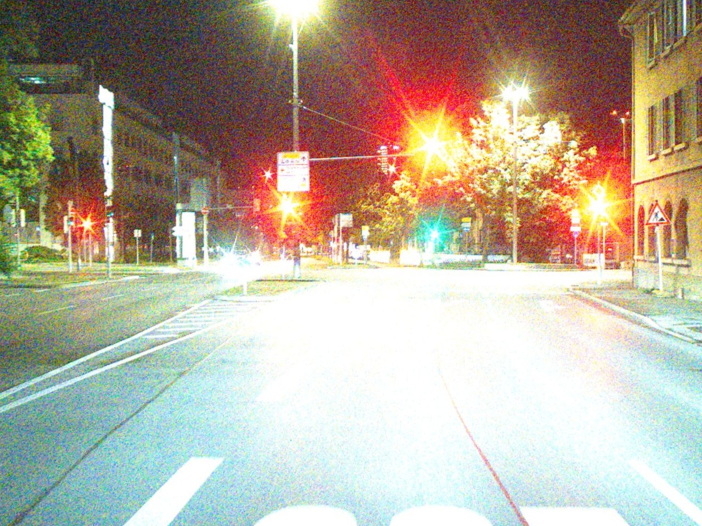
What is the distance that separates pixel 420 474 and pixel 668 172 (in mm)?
26444

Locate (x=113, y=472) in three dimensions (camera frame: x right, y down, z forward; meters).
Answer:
(-1.63, 1.37, 6.59)

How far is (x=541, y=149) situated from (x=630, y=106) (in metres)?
38.2

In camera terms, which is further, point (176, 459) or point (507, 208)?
point (507, 208)

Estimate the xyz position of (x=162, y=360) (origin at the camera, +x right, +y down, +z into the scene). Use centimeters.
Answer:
(-262, 130, 1339)

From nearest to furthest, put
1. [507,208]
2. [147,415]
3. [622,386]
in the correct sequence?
[147,415] < [622,386] < [507,208]

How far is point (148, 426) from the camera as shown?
27.4 feet

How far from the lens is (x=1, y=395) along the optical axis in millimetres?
9892

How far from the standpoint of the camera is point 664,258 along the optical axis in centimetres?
3131

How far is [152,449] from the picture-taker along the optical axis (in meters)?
7.42

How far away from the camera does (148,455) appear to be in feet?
23.5

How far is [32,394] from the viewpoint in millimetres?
9971

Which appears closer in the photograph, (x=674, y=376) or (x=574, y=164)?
(x=674, y=376)

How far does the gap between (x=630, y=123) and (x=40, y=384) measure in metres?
30.7

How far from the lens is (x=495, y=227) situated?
78.9 m

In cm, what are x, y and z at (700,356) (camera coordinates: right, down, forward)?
(547, 139, 1474)

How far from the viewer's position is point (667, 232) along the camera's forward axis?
31.6m

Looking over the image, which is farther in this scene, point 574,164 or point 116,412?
point 574,164

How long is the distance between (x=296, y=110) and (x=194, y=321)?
26.1m

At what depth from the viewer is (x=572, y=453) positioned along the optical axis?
24.4 ft

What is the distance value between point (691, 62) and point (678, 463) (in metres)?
23.7

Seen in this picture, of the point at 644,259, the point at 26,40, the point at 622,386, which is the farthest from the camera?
the point at 26,40

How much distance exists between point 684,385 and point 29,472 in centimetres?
794
